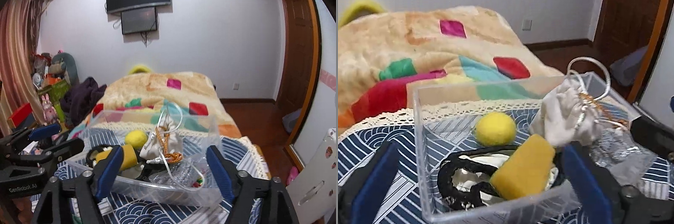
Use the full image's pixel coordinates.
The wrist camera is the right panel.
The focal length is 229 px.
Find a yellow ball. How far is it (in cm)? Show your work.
Position in the image: (495, 127)
Opposite edges: (474, 130), (516, 126)
Apparent span = √((516 - 474)² + (130 - 126)²) = 42 px
Actual span ≈ 5.0 cm
Depth = focal length × actual span / apparent span = 229 × 5.0 / 42 = 27.3 cm
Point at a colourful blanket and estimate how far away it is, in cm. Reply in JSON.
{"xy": [422, 50], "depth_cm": 60.2}
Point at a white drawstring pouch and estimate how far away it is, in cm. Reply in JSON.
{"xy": [567, 119], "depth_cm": 21.4}
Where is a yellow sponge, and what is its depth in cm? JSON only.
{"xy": [526, 170], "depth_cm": 17.2}
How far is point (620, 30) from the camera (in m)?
1.832
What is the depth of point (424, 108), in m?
0.323
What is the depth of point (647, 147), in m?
0.111
